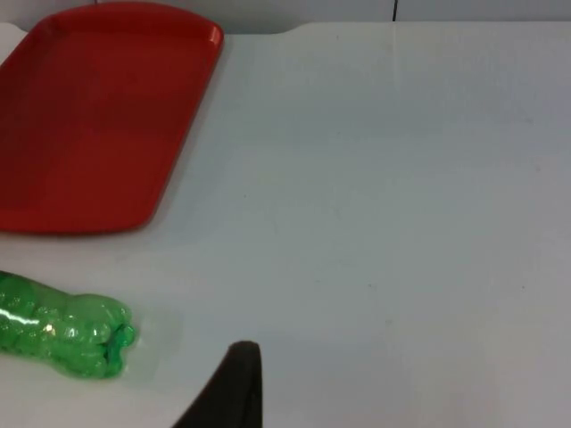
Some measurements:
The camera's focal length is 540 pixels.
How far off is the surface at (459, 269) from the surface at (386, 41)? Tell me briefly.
The surface at (386, 41) and the surface at (459, 269) are 0.355 meters apart.
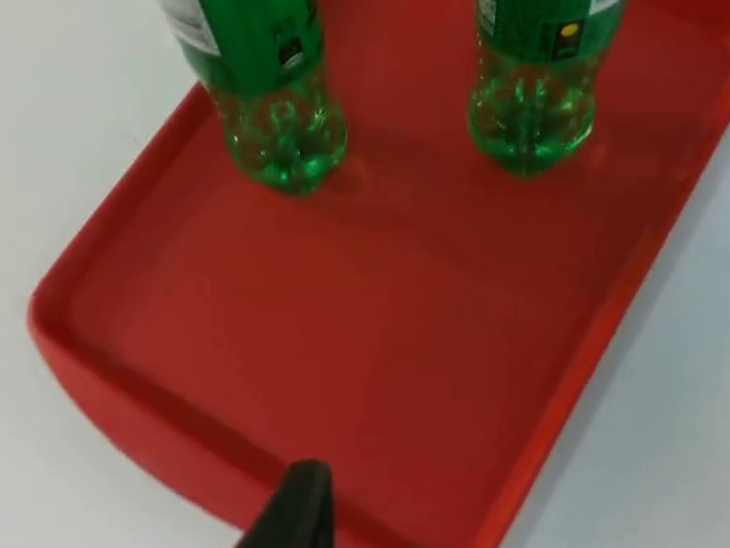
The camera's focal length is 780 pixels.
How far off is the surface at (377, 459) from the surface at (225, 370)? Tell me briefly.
The surface at (225, 370) and the surface at (377, 459) are 0.087 meters apart.
